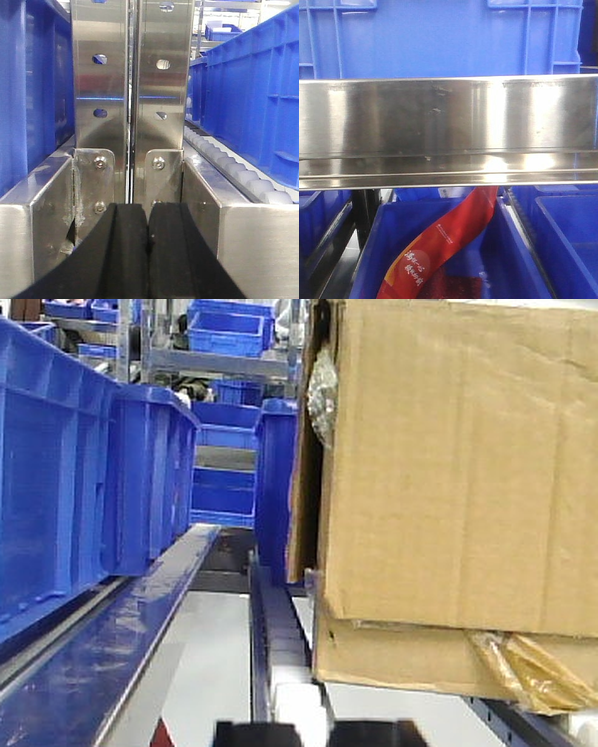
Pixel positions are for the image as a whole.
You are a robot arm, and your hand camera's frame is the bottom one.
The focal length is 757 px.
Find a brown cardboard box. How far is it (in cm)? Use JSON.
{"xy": [561, 485], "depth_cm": 36.3}
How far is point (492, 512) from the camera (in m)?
0.365
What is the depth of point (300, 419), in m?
0.385
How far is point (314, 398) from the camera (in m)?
0.366
